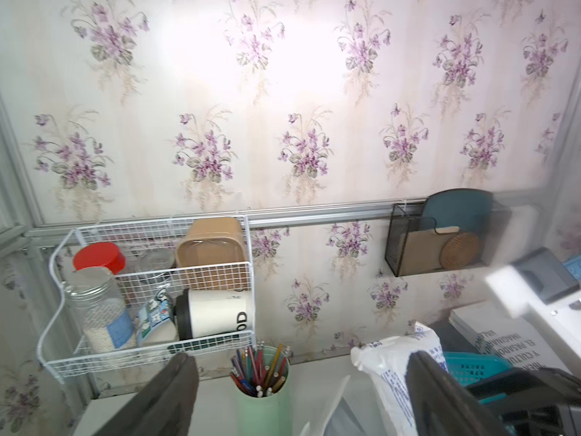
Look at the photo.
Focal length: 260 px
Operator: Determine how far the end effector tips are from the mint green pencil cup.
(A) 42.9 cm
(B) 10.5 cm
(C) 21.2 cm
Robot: A
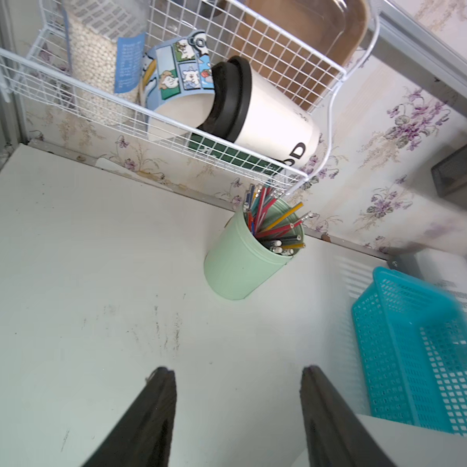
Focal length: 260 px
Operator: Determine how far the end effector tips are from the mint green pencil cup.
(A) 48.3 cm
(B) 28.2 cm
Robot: B
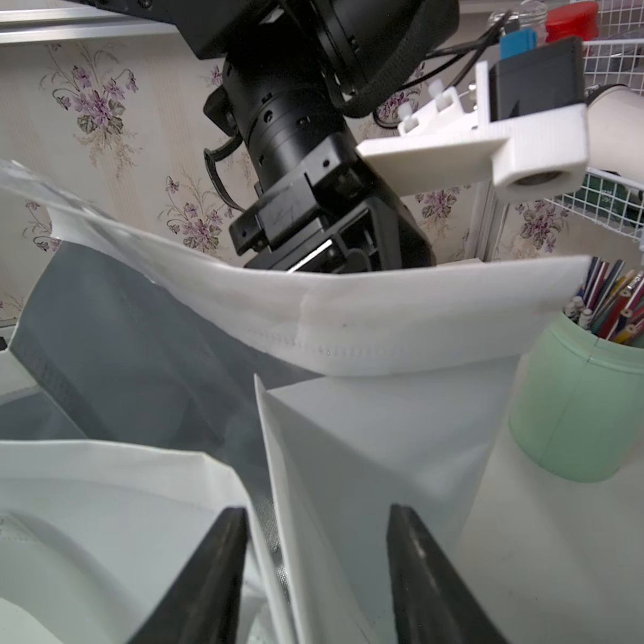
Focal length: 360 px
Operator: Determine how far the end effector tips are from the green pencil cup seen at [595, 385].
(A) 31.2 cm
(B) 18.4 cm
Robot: A
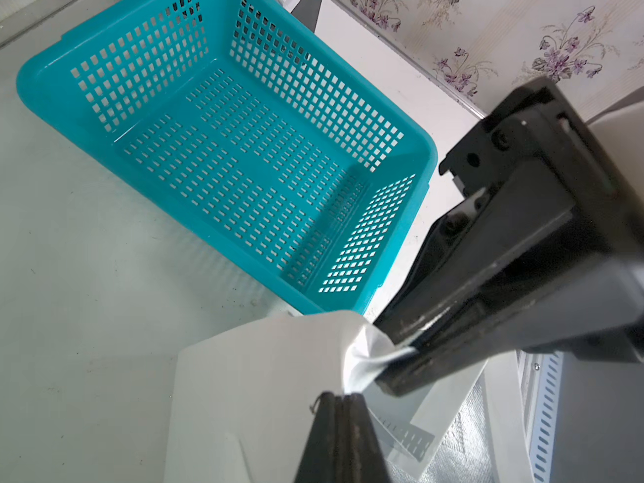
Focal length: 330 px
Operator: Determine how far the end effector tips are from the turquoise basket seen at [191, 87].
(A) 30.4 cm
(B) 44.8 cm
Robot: B
